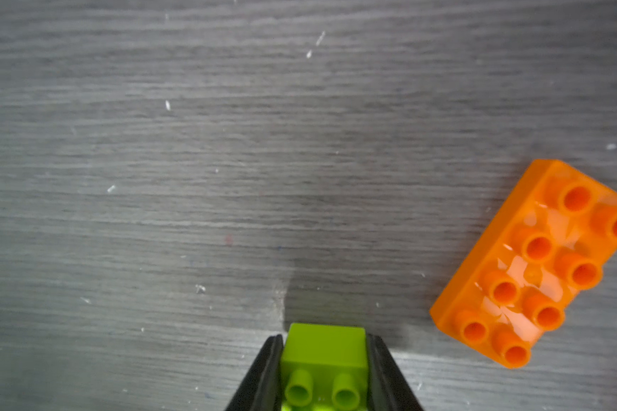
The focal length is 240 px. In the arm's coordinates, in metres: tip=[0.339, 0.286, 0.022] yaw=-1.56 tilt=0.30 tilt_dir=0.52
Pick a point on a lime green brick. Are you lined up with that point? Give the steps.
Lime green brick: at (324, 351)
Spot straight below the gripper: (333, 347)
Error right in the image ≈ -0.002 m
Error up in the image ≈ 0.007 m
Image right, in the arm's axes = (cos(yaw), sin(yaw)) = (cos(-1.56), sin(-1.56)) = (0.011, -1.000)
Image up, in the arm's axes = (-sin(yaw), cos(yaw)) = (1.000, 0.011)
Move = error right × image right + error up × image up = -0.002 × (0.011, -1.000) + 0.007 × (1.000, 0.011) = (0.007, 0.002) m
Target = tip + move = (0.339, 0.286) + (0.007, 0.002) = (0.346, 0.288) m
Distance to move = √(0.007² + 0.002²) = 0.007 m
Lined up (within 0.02 m)? 0.007 < 0.02, so yes
